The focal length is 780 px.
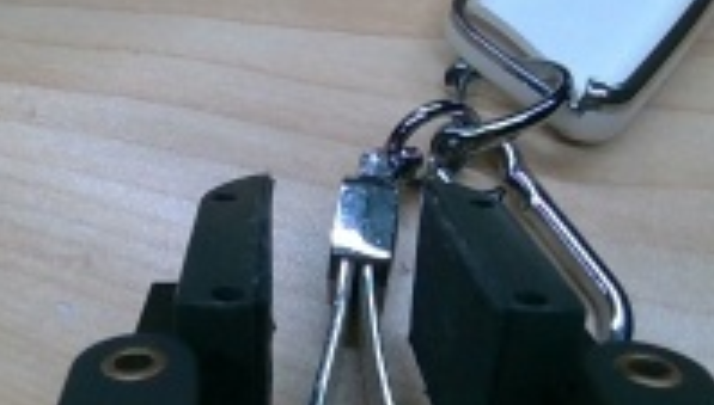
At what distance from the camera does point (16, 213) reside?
130 mm

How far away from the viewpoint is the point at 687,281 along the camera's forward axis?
5.07 inches

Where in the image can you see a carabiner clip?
(565, 249)

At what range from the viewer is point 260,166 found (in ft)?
0.447

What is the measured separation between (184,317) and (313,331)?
0.049 meters

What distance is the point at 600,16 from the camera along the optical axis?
13.8 centimetres

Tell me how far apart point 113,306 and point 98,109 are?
4.0cm

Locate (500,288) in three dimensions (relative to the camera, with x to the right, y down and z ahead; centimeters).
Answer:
(1.4, 0.8, 7.7)

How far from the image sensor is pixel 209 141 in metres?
0.138

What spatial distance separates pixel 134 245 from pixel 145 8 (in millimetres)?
53

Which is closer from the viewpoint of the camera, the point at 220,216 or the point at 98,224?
the point at 220,216

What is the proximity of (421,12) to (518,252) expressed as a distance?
0.083 meters

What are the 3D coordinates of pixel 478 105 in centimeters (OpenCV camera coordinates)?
(2.1, -1.7, 14.2)

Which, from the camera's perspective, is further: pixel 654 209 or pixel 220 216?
pixel 654 209

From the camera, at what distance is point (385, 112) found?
14.3 cm

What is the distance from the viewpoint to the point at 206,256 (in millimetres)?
82

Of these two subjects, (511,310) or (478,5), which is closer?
(511,310)

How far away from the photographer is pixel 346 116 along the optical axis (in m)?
0.142
